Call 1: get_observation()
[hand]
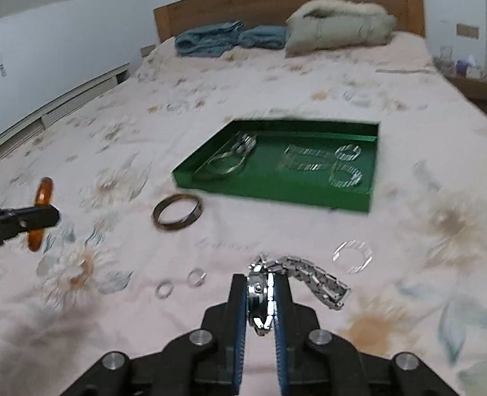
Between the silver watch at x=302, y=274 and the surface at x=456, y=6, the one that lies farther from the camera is the surface at x=456, y=6.
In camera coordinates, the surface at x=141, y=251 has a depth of 35.1 cm.
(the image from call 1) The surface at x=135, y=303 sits 28.4 cm from the camera.
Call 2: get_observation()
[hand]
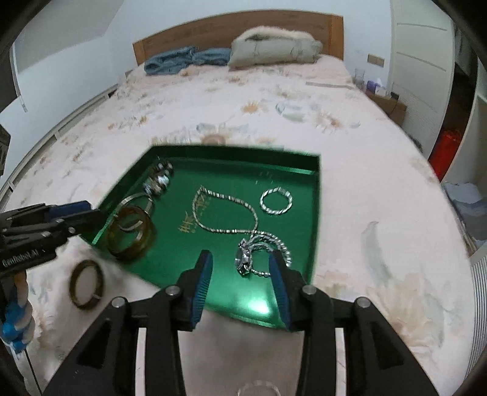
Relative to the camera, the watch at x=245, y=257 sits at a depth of 16.9 cm.
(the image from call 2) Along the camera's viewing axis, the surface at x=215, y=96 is 56.5 cm out.
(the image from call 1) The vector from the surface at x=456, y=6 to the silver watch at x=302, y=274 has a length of 199.6 cm.
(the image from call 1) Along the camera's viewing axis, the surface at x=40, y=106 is 151.1 cm out.
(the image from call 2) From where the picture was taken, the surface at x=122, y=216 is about 23.9 cm away.
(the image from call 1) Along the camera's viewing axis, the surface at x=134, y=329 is 25.7 cm out.
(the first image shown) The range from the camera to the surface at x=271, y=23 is 158.0 cm.
